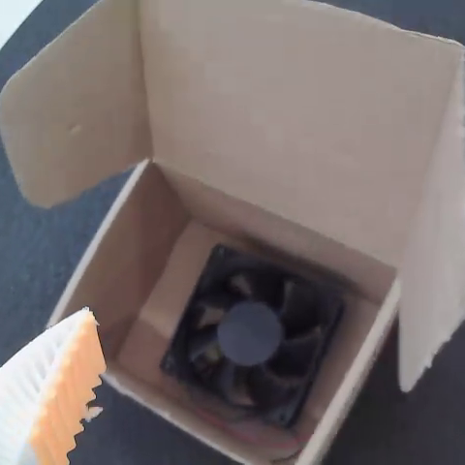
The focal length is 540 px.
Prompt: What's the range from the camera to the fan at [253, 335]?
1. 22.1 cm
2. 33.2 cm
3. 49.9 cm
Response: 2. 33.2 cm

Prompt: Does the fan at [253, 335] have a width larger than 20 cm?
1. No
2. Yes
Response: 1. No

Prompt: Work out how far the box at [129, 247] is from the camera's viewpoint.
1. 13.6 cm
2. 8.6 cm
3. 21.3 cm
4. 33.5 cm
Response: 4. 33.5 cm

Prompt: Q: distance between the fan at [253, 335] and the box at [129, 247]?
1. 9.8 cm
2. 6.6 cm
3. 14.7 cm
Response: 1. 9.8 cm

